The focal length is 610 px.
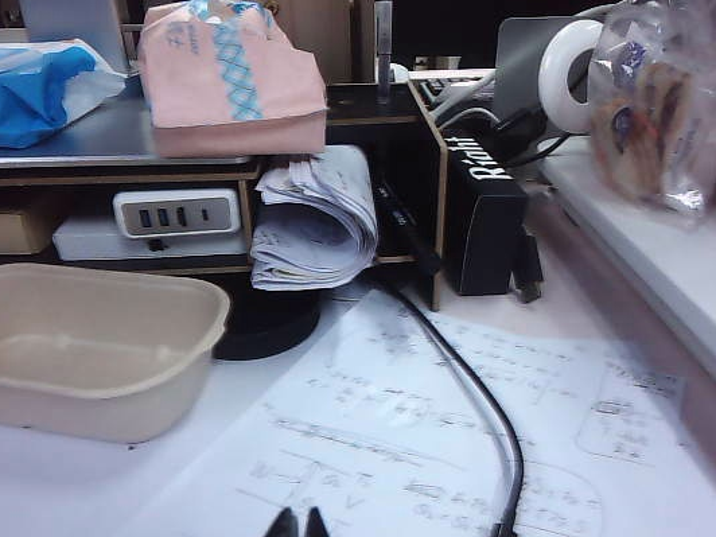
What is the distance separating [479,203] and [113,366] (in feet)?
0.864

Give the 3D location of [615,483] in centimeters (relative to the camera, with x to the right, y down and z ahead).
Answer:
(12.8, 10.7, 30.2)

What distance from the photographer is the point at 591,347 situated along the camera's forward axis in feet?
1.331

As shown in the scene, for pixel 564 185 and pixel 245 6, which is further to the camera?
pixel 564 185

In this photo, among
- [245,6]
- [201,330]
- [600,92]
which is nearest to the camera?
[201,330]

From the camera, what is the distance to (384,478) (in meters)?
0.305

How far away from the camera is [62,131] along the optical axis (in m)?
0.424

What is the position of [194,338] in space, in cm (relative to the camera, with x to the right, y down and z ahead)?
(-10.3, 4.4, 38.4)

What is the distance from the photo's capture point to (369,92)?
54.6 centimetres

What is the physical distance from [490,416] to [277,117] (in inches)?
8.49

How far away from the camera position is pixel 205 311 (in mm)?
374

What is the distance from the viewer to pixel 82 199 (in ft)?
1.456

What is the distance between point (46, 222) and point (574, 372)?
1.212 feet

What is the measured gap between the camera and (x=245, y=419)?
34.5 centimetres

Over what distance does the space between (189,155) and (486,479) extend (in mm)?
249

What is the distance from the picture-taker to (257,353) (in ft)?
1.286

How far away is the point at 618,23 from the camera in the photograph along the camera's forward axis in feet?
1.649

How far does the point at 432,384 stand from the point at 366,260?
8.7cm

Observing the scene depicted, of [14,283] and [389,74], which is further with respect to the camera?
[389,74]

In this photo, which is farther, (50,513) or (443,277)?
(443,277)

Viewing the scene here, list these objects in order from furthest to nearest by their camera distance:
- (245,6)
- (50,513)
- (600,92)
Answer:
(600,92) → (245,6) → (50,513)

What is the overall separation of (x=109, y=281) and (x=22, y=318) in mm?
65

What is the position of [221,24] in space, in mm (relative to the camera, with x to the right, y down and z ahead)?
(-87, -155, 395)
